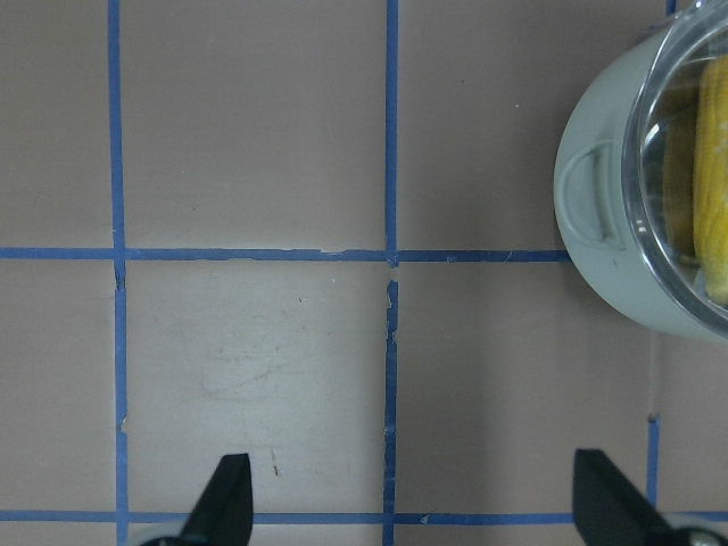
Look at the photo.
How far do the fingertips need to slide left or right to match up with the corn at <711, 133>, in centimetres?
Estimate: 23.6 centimetres right.
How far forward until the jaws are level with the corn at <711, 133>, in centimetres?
I'd say 24.0 centimetres.
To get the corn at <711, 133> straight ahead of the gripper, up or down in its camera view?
Up.
